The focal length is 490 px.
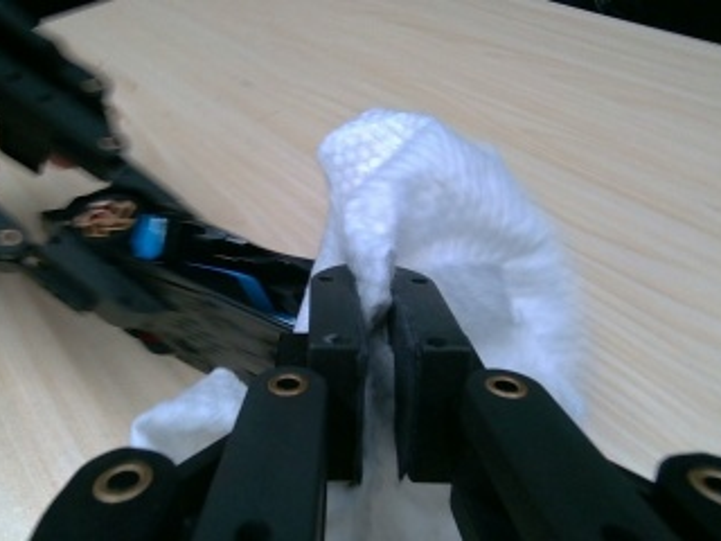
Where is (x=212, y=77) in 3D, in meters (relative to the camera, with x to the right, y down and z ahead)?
(-0.105, -0.137, 0.340)

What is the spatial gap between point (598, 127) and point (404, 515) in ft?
0.893

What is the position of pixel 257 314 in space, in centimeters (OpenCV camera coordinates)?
(-2.5, 1.0, 11.5)

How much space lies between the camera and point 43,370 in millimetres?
183

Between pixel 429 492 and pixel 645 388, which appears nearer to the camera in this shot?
pixel 429 492

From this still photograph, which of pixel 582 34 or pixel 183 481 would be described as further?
pixel 582 34

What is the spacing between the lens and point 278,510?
47 millimetres

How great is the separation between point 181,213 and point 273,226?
85 mm

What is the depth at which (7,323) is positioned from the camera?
0.198 metres

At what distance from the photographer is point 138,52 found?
1.215ft

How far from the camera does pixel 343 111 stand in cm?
30.7

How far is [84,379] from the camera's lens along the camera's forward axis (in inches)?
7.13

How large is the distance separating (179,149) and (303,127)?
0.075 m

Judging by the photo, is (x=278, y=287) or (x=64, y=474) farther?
(x=64, y=474)

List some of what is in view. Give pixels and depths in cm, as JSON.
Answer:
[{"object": "car", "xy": [203, 294], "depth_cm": 12.3}, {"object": "folded white wipe", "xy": [440, 213], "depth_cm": 12.3}]

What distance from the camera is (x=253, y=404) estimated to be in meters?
0.063

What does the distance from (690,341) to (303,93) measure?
252 mm

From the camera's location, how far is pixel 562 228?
23.7 cm
